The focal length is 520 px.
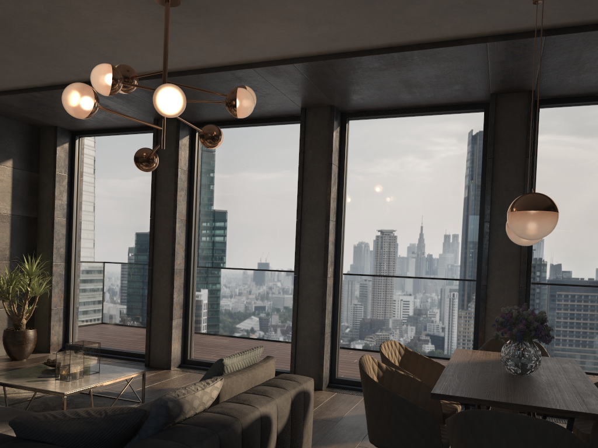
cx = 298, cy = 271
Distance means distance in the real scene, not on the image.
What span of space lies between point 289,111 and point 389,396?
392 centimetres

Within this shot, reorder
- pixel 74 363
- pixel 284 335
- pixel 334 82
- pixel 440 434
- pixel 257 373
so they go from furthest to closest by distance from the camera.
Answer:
pixel 284 335 > pixel 334 82 > pixel 74 363 > pixel 257 373 > pixel 440 434

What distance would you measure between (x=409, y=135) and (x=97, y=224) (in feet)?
13.9

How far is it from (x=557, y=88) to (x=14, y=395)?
564cm

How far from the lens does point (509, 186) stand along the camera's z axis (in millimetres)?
4809

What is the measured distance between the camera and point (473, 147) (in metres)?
5.18

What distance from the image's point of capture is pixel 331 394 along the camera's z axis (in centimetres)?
531

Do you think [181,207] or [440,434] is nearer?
[440,434]

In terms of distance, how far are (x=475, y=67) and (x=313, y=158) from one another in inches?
73.8

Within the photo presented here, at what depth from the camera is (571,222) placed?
4864 millimetres

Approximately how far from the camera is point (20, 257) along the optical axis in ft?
22.1

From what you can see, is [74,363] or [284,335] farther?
[284,335]

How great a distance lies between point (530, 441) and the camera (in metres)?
1.86

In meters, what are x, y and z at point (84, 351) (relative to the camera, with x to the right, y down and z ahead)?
(-1.79, 0.67, 4.31)

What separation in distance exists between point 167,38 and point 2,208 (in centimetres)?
429

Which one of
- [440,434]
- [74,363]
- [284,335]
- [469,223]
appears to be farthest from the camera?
[284,335]

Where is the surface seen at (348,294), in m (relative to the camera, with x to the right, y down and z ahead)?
(0.55, 0.25, 5.66)

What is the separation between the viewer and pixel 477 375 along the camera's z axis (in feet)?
9.28

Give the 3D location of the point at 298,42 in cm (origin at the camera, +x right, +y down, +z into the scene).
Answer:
(-1, -178, 400)

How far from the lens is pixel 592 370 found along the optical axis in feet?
15.8

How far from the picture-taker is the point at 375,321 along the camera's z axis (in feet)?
18.2

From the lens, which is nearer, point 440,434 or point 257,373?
point 440,434

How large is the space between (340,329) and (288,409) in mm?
2741
